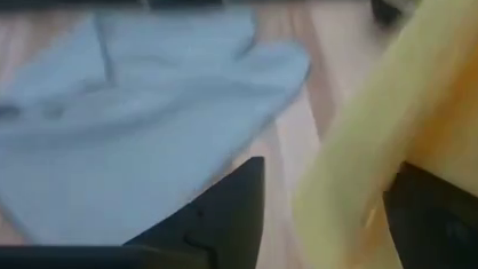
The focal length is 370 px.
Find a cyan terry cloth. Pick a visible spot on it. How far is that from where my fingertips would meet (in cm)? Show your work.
Where the fingertips would meet: pixel (324, 169), depth ≈ 10.9 cm
Cyan terry cloth: pixel (118, 125), depth ≈ 39.5 cm
Forward = object depth − fingertip depth = 39.5 − 10.9 = 28.6 cm
Right of the fingertips ≈ -19.3 cm
Down from the fingertips ≈ 0.2 cm
Total distance = √(forward² + right² + down²) = √(28.6² + (-19.3)² + 0.2²) = 34.5 cm
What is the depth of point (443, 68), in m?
0.090
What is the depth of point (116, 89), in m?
0.424
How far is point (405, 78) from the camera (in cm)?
9.5
